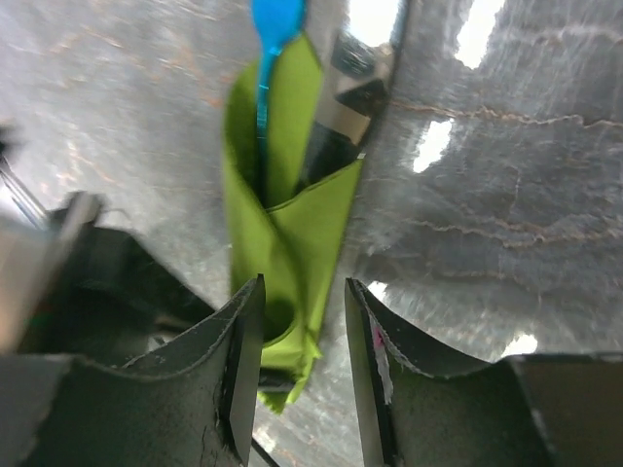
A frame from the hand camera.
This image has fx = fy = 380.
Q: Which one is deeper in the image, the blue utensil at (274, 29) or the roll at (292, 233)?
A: It's the roll.
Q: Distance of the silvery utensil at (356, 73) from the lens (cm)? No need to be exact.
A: Roughly 11 centimetres from the viewpoint.
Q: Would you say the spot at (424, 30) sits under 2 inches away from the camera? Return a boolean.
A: False
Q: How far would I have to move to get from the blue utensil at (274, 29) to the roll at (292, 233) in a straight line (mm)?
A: My estimate is 71 millimetres.
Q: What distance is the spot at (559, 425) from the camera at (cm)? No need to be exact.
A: Close to 3 centimetres.
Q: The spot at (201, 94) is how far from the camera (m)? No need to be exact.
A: Estimated at 0.17 metres.
